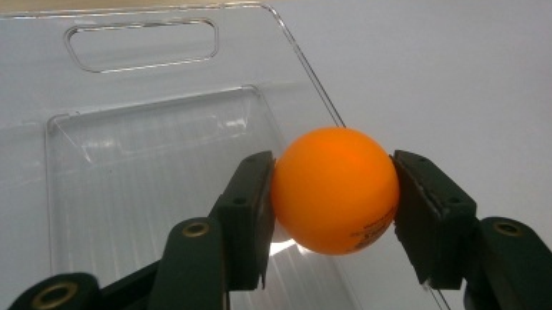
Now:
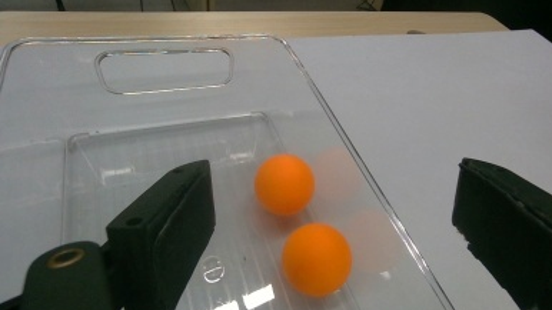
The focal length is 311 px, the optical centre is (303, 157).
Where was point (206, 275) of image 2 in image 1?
hidden
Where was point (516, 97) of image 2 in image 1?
[521, 61]
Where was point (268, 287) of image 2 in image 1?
hidden
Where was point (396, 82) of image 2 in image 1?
[395, 47]
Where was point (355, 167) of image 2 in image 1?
hidden
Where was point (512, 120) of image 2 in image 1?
[515, 87]
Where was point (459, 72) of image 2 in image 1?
[462, 34]
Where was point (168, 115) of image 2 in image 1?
[152, 90]
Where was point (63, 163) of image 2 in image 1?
[45, 147]
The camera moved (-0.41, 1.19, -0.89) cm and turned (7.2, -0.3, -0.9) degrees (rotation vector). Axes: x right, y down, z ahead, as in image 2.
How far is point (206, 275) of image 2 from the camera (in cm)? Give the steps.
Same point in image 1: hidden, so can't triangulate
Depth by eye ≈ 18.6 cm
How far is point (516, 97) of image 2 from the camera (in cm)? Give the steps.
Same point in image 1: (521, 61)
Lens distortion: small
Without the rotation = (521, 61) rotated by (-7.2, 0.3, 0.9) degrees = (518, 105)
Disparity in y = 105 - 97 = 8 px, too small to triangulate
Depth by eye ≈ 39.9 cm
